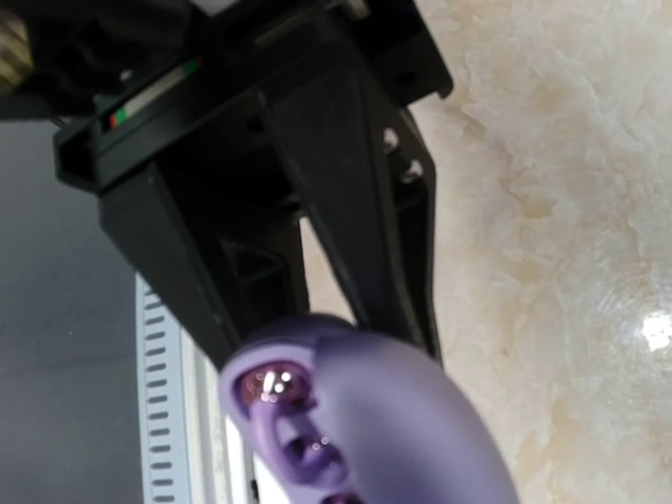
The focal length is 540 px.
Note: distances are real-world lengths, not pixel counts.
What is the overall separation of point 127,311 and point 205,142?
293mm

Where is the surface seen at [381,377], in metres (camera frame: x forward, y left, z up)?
(0.073, -0.007, -0.017)

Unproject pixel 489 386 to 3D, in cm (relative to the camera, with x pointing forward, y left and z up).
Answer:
(26.6, -8.2, -6.9)

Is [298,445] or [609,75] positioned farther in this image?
[609,75]

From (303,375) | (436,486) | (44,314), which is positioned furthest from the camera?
(44,314)

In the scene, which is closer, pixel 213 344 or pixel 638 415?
pixel 213 344

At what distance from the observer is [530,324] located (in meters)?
0.27

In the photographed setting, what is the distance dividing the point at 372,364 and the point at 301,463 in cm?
3.1

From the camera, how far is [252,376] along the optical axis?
0.09 metres

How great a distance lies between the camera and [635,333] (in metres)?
0.24

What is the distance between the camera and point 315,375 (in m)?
0.07

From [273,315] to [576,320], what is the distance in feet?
0.59

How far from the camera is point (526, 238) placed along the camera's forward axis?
11.04 inches

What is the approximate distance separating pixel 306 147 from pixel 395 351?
0.143 feet

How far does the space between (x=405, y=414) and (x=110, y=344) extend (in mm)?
349

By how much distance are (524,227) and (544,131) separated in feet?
0.19

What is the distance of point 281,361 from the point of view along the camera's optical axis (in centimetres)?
9.1

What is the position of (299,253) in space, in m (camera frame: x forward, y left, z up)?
(0.162, 0.009, 0.000)

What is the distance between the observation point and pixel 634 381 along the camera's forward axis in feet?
0.78

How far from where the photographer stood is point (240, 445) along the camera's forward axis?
310 mm

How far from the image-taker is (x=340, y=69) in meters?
0.10

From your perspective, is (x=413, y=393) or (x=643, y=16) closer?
(x=413, y=393)

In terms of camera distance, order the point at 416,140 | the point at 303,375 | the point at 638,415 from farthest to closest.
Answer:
the point at 638,415 > the point at 416,140 > the point at 303,375
